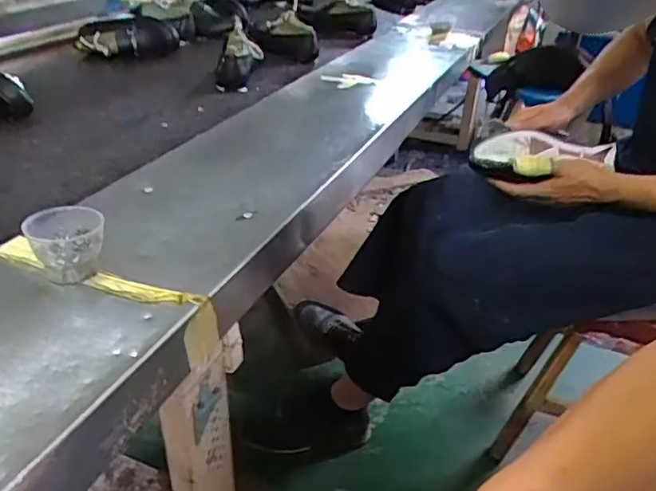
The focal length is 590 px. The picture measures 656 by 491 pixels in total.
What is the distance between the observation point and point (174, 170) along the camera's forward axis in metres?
0.74

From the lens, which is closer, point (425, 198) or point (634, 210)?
point (634, 210)

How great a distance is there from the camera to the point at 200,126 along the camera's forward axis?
97.5cm

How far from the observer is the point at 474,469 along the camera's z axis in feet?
3.95

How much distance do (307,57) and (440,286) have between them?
2.153 feet

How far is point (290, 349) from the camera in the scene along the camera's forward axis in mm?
1587

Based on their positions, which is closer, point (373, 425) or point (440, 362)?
point (440, 362)

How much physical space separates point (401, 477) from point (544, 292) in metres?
0.53

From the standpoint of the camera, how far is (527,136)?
933 mm

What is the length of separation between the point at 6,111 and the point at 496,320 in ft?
2.72

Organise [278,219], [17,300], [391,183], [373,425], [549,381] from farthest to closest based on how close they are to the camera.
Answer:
[391,183]
[373,425]
[549,381]
[278,219]
[17,300]

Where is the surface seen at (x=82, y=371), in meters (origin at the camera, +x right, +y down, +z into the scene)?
(-0.178, 0.091, 0.425)

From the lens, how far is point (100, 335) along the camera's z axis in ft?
1.50

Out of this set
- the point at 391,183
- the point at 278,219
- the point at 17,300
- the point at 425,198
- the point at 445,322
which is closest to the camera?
the point at 17,300

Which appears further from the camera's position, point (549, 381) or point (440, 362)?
point (549, 381)

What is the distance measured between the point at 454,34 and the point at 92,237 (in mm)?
1345

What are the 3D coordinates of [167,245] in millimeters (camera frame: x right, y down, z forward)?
(-163, 0, 593)

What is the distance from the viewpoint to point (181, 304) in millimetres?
490

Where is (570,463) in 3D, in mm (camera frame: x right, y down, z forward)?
(153, 138, 370)

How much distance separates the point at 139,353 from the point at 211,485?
519 millimetres

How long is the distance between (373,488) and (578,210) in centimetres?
65.1

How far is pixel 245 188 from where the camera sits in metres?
0.68

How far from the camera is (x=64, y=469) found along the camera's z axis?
37.2 cm
